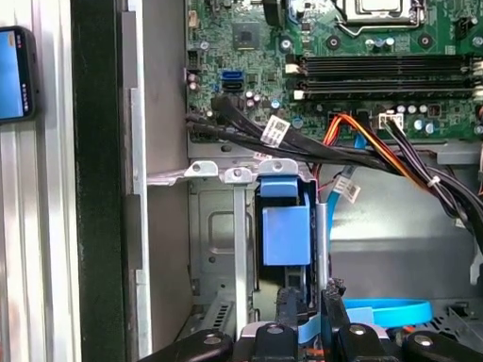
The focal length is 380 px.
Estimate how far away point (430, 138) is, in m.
0.307
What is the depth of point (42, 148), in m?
0.325
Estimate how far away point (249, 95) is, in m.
0.294
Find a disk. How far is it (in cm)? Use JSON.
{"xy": [287, 233], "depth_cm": 16.7}
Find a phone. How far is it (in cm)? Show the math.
Pixel: (6, 73)
Edges: (11, 26), (11, 122)
Span in the image = 122 - 26 = 96 px
Physical span ≈ 7.9 cm
Depth = focal length * physical span / span in the image = 380 * 7.9 / 96 = 31.3 cm
